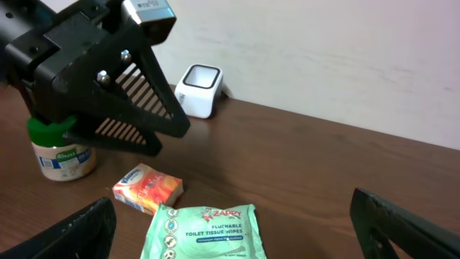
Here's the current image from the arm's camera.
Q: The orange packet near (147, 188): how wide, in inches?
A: 2.9 in.
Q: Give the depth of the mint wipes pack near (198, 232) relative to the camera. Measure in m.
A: 0.241 m.
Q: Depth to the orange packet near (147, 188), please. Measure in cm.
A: 28.5 cm.
